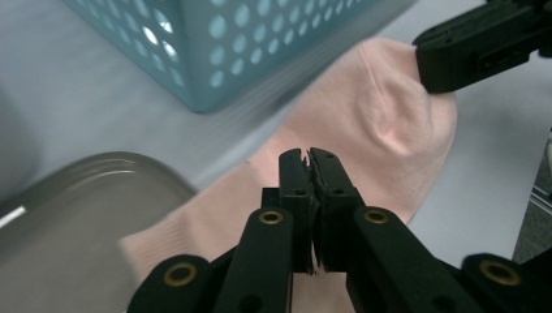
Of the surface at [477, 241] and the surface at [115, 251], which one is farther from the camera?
the surface at [477, 241]
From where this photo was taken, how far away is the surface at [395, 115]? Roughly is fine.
11 cm
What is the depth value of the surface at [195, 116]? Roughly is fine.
16 cm
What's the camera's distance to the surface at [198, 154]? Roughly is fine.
15 cm
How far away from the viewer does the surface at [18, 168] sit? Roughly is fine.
12 cm
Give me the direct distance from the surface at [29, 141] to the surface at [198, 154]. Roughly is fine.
8 cm
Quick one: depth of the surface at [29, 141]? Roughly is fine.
13 cm
